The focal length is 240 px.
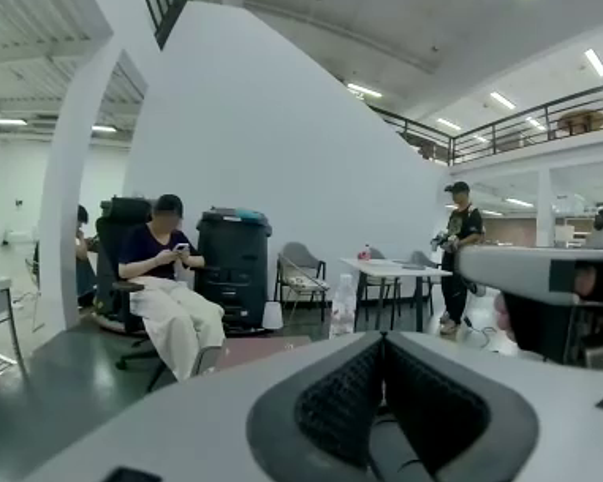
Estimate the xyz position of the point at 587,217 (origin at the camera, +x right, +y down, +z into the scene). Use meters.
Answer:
(4.761, -0.294, 2.169)

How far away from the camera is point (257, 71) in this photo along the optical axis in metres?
2.54

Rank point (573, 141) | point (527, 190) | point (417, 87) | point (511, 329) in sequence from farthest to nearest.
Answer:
point (417, 87) → point (527, 190) → point (573, 141) → point (511, 329)

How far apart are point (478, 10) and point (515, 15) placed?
852 millimetres

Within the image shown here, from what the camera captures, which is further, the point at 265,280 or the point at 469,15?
the point at 469,15

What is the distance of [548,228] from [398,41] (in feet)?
19.50

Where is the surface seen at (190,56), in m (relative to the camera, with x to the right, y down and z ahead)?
(-1.435, -2.066, 2.372)

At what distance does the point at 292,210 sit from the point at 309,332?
4.376 feet

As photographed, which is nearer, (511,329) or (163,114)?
(511,329)

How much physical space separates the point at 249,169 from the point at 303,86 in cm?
124.7

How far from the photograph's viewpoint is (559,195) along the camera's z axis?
91.47 inches

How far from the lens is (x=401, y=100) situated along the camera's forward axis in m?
7.04

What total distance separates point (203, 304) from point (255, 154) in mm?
1840

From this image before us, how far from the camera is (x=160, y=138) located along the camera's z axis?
243.1 cm

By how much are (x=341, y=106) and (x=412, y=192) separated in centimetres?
158.6

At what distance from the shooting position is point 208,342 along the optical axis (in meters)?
1.23

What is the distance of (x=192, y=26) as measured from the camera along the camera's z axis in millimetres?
2312

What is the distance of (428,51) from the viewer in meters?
4.70

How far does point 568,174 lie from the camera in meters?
2.27

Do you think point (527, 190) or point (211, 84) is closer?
point (211, 84)

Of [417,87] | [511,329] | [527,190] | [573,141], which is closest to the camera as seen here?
[511,329]

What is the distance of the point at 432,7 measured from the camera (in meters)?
3.31

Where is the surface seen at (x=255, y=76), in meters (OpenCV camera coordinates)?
(-0.646, -1.902, 2.542)
